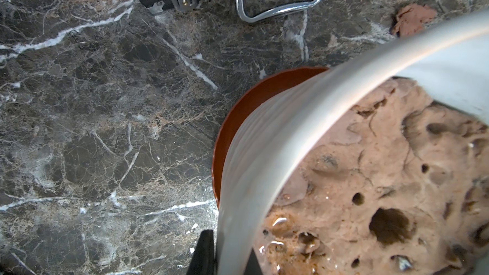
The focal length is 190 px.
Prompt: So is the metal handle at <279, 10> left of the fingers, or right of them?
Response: Pretty sure it's right.

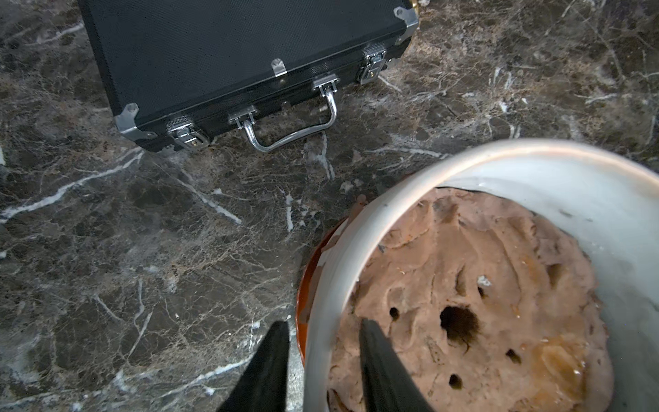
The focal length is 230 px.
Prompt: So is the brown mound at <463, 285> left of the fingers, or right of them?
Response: Pretty sure it's right.

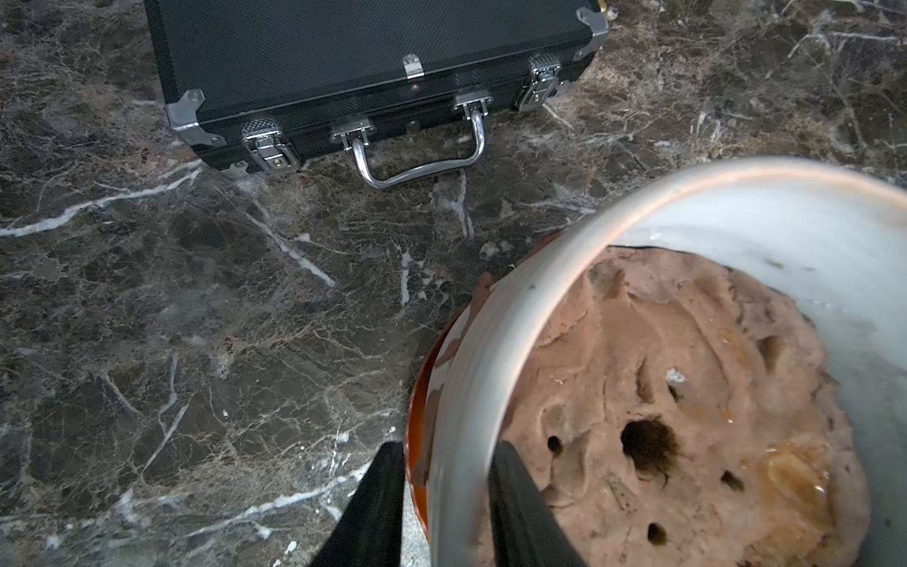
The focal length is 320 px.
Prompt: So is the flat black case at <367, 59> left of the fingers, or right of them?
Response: Pretty sure it's left.

